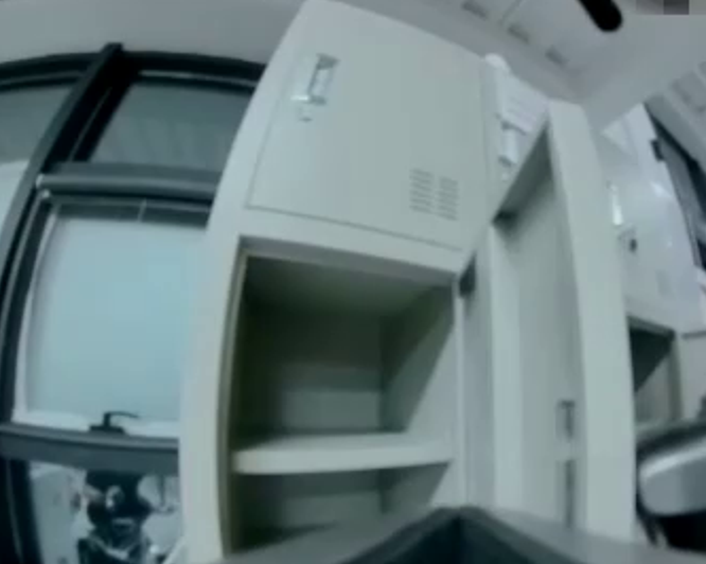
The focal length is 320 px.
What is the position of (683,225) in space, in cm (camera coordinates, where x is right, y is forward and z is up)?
(114.6, 76.0, 27.9)

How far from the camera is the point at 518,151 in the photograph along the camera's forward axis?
0.457m

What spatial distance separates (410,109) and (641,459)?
470 millimetres

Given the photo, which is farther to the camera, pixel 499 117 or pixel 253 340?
pixel 253 340

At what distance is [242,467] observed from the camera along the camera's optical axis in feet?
0.898

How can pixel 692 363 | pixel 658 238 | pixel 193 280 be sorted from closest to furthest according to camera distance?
pixel 692 363
pixel 658 238
pixel 193 280

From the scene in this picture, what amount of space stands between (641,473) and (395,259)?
294mm

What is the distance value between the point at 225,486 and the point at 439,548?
255 millimetres

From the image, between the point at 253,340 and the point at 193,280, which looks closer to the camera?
the point at 253,340

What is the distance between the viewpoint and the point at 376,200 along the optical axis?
0.364 m

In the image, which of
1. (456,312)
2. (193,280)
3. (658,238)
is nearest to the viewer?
(456,312)

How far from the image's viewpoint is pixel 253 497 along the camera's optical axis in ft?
1.839

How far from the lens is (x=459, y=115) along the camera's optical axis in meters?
0.450

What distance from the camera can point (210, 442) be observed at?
25.1 cm

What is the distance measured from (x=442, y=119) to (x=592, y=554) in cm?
50.1

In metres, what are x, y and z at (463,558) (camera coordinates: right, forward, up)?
(0.032, 0.078, -0.094)

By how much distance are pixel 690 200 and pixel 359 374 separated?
467.9 cm

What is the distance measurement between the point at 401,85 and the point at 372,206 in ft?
0.728

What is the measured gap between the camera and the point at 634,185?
562mm

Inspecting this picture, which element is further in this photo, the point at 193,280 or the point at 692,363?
the point at 193,280

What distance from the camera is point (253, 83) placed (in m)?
1.389

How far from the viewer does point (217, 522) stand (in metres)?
0.228

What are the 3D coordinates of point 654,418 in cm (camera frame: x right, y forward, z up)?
(69.5, 47.6, -30.4)
